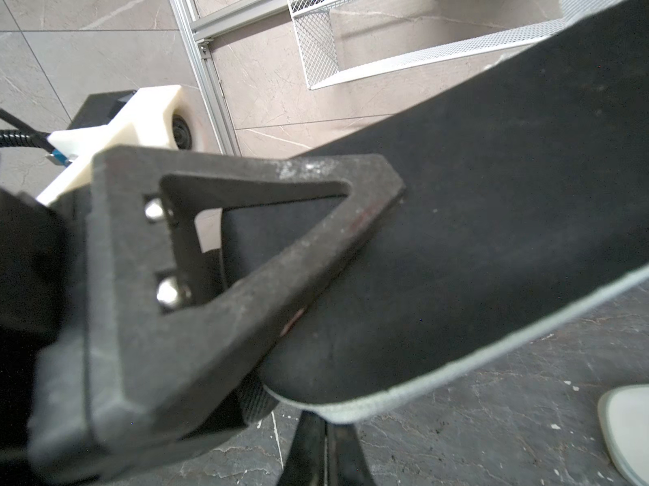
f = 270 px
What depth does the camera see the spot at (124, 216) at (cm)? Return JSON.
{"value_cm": 6}

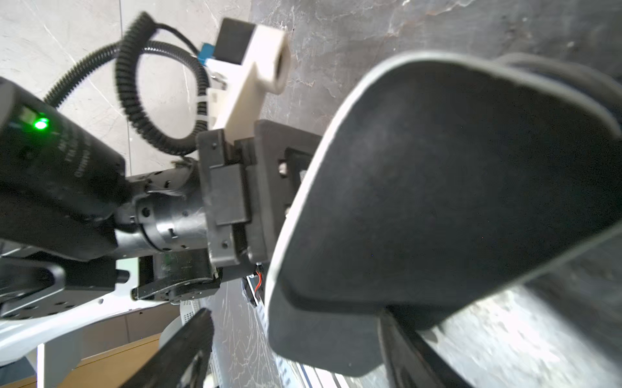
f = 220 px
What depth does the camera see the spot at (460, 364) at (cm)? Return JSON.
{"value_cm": 13}

